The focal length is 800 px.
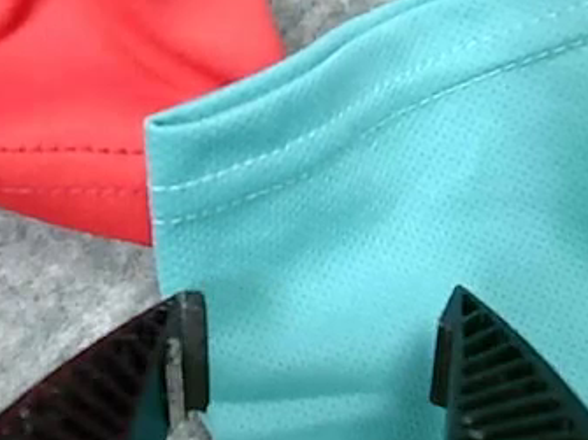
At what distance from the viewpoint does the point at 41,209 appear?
4.85 inches

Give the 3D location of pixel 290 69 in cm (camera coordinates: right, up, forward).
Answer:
(-0.1, 2.3, 11.9)

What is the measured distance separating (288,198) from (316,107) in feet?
0.053

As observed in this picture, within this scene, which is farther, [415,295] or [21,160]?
[415,295]

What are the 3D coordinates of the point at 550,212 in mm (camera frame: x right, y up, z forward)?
(44, 1, 141)

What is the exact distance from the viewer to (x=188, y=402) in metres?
0.122

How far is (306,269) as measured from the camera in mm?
135

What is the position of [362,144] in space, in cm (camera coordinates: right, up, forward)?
(1.1, 1.2, 13.2)

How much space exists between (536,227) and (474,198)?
0.012 m

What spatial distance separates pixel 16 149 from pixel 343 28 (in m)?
0.053

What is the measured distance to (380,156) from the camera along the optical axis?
134 mm

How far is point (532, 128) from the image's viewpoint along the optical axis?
13.8 centimetres

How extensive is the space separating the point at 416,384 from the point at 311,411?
0.019m

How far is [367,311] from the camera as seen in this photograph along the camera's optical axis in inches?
5.40

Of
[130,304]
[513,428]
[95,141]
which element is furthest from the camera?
[130,304]

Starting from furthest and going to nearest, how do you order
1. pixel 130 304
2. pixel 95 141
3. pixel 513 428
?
pixel 130 304 > pixel 95 141 > pixel 513 428

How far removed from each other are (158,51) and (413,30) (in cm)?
4.1

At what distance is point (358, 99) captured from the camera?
12.8cm

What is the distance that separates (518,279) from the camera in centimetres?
14.2

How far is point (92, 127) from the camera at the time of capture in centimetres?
12.0

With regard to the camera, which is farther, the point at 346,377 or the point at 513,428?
the point at 346,377

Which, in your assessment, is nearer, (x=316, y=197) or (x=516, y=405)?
(x=516, y=405)
